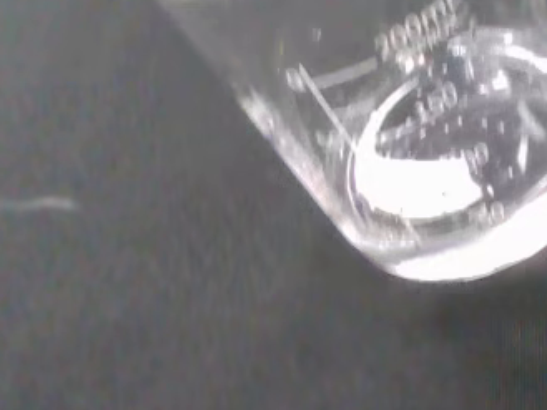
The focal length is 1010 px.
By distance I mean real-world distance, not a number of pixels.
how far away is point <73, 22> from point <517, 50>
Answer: roughly 0.220 metres
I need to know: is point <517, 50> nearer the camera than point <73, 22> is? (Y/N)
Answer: Y
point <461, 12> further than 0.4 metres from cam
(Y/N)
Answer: N
